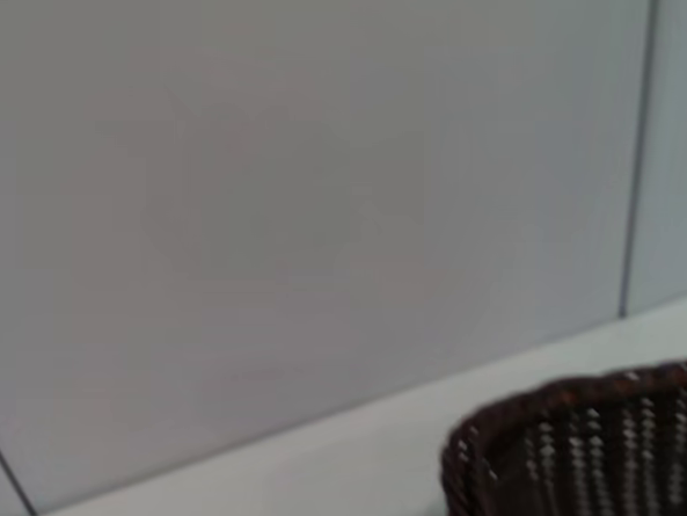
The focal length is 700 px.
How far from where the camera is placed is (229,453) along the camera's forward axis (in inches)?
22.04

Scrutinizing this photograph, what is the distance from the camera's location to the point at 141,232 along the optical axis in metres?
0.441

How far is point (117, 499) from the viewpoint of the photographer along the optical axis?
0.543m

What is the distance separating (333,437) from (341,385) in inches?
1.68

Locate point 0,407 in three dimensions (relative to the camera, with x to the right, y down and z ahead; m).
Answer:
(-0.224, 0.098, 0.466)

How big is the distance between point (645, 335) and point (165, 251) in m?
0.424

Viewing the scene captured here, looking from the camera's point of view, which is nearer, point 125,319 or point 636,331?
point 125,319

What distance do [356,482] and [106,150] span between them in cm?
29.6

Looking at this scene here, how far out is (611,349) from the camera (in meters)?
0.618

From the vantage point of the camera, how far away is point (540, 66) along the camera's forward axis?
0.486 metres

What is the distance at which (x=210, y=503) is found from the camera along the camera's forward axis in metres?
0.528

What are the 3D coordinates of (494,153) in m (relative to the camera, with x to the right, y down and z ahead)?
(0.108, -0.075, 0.508)

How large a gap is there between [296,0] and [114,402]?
296 mm

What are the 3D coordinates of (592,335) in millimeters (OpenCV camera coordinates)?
(221, 69, 633)

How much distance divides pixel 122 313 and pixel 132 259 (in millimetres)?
41

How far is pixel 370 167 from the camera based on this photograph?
477 mm

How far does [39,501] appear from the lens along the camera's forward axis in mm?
516

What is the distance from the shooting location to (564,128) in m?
0.519

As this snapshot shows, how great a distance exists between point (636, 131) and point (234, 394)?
1.196 feet

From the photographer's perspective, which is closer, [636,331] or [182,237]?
[182,237]
